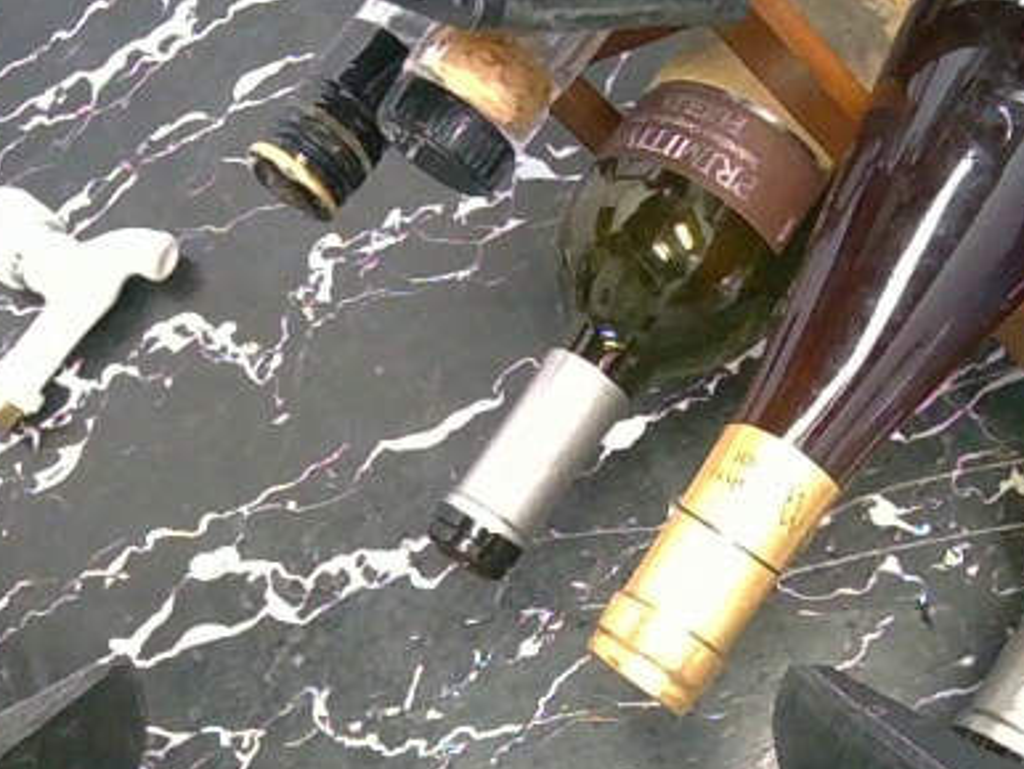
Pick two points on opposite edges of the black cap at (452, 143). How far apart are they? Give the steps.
Real span: about 2.9 cm
Edge pixels: (388, 95), (507, 184)
Span in pixels = sqrt((507 - 388)^2 + (184 - 95)^2) = 149 px
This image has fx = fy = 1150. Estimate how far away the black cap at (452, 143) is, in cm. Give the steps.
Depth = focal length * real span / span in pixels = 1150 * 2.9 / 149 = 22.4 cm
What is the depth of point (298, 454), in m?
0.46
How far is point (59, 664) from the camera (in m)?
0.46
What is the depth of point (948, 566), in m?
0.39
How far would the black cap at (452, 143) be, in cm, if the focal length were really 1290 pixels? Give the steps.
Depth = focal length * real span / span in pixels = 1290 * 2.9 / 149 = 25.1 cm
